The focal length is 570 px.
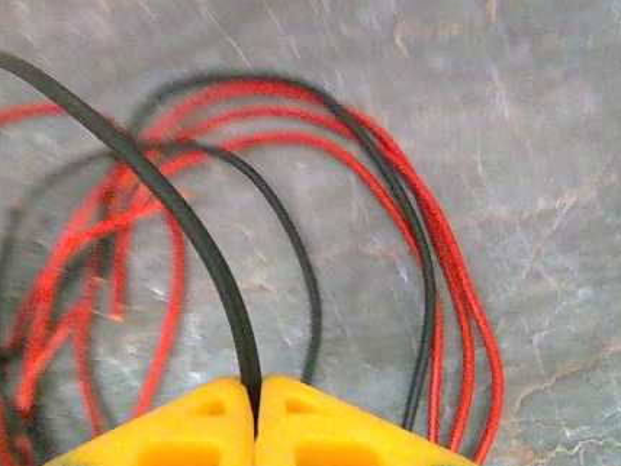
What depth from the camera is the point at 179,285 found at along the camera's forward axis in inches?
7.62

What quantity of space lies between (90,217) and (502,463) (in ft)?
0.51

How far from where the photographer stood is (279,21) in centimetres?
19.3

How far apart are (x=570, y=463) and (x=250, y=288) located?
0.11 m

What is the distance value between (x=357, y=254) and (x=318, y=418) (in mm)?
114

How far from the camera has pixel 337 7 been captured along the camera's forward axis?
191mm

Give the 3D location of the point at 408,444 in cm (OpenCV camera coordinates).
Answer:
(1.2, 2.6, 7.3)

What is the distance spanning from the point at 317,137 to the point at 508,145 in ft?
0.20

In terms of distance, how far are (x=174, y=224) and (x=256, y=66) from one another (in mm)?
62

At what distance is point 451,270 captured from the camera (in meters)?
0.18

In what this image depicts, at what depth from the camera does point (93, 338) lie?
19.8 cm

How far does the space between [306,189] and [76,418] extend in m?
0.12

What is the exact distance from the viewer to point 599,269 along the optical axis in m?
0.18

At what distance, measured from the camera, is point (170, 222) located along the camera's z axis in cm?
19.5

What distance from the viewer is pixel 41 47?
202mm

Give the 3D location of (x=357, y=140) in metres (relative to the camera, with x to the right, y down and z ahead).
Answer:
(0.015, -0.030, 0.186)

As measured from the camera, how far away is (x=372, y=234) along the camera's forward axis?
189 millimetres

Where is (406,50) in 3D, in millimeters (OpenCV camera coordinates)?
(32, -61, 189)
